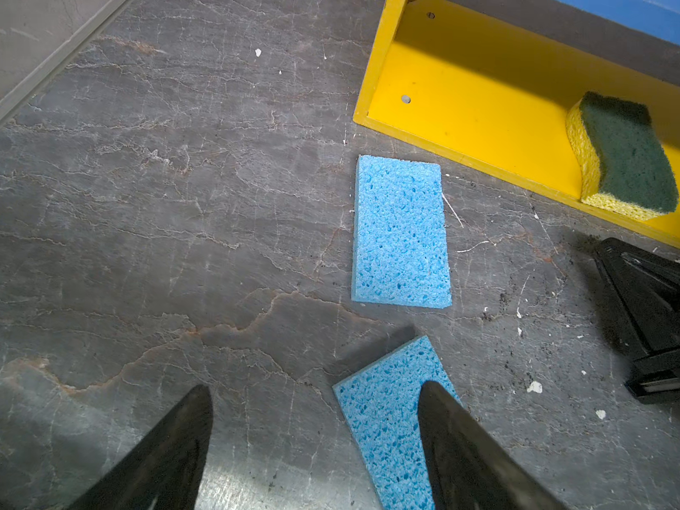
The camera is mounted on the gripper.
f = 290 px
* **the spot at pixel (21, 77) depth estimate:** 0.278 metres
* **the spot at pixel (475, 57) depth (from camera):** 0.316 metres
* **lens-to-spot at pixel (431, 163) distance:** 0.282 metres
* **real distance the spot at pixel (396, 406) to the spot at pixel (475, 57):** 0.336 metres
* **Euclidean the spot at pixel (591, 88)–the spot at pixel (47, 281):** 0.546 metres
* **the spot at pixel (21, 77) to the spot at pixel (87, 329) dist:** 0.306 metres
